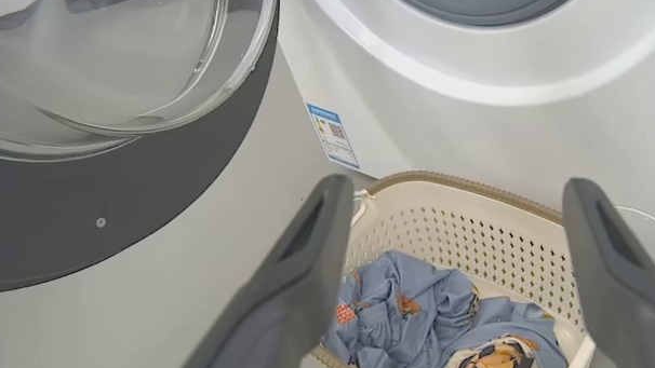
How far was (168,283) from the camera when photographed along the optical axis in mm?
764

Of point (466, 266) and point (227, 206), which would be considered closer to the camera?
point (466, 266)

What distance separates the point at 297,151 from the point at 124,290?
0.978ft

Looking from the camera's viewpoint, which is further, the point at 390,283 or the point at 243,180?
the point at 243,180

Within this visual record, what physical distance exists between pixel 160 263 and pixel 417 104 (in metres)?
0.426

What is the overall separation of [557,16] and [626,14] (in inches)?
2.36

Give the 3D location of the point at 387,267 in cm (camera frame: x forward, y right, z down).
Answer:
(57.3, 6.2, 8.5)

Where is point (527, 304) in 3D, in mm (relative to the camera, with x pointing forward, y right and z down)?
(544, 202, 124)

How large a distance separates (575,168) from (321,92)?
1.149 ft

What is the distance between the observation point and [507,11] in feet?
1.416

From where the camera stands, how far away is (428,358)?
53.5cm

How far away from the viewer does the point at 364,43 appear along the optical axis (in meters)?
0.574

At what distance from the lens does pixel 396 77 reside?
57.4 centimetres

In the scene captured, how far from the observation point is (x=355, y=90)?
64.9 centimetres

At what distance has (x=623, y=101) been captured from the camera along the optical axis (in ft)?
1.272

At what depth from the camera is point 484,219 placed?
558 millimetres

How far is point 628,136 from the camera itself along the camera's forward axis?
407mm

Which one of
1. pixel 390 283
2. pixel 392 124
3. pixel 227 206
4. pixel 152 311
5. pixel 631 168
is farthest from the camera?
pixel 227 206

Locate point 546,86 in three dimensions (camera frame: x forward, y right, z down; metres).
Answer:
(0.450, 0.192, -0.084)

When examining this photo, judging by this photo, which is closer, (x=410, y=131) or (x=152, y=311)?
(x=410, y=131)

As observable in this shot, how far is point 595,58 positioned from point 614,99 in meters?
0.037

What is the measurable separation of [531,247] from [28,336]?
24.55 inches

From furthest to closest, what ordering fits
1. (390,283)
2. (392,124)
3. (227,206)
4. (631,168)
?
(227,206), (392,124), (390,283), (631,168)
